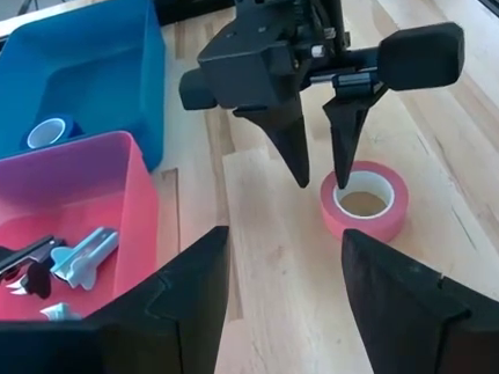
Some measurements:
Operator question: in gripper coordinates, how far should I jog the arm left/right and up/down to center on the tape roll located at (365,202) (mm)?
76 millimeters right / 60 millimeters down

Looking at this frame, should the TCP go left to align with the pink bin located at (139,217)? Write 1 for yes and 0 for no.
1

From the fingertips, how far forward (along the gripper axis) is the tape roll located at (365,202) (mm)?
about 170 millimeters

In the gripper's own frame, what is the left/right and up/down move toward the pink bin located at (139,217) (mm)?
95 millimeters left / 68 millimeters down

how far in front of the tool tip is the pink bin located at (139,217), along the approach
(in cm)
about 16 centimeters

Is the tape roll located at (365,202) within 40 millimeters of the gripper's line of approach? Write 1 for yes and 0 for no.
0

